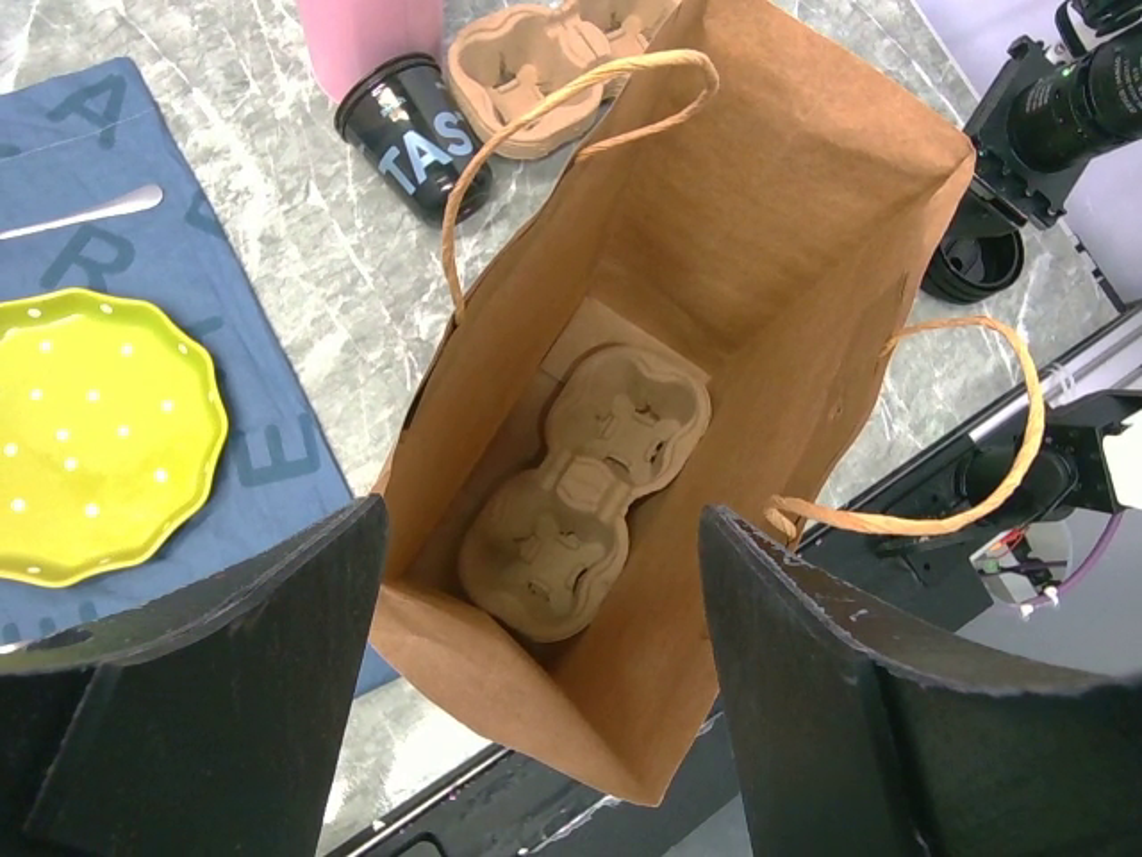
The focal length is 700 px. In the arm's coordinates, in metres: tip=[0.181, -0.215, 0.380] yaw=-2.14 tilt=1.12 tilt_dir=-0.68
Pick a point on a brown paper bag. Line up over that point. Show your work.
Brown paper bag: pixel (759, 236)
Where the gripper would land: (455, 567)
Offset right in the image ≈ 0.142 m
Offset up in the image ≈ 0.170 m
Image right, in the arm's axes = (cos(yaw), sin(yaw)) = (cos(-2.14), sin(-2.14)) = (-0.539, -0.842)
Image up, in the arm's axes = (-sin(yaw), cos(yaw)) = (0.842, -0.539)
Move = offset right * image right + offset up * image up = 0.142 * (-0.539, -0.842) + 0.170 * (0.842, -0.539) = (0.067, -0.211) m
New position = tip + move = (0.181, -0.215) + (0.067, -0.211) = (0.248, -0.426) m
Distance to move = sqrt(0.067^2 + (-0.211)^2) = 0.221 m
Already lined up (within 0.02 m)? 0.221 >= 0.02, so no
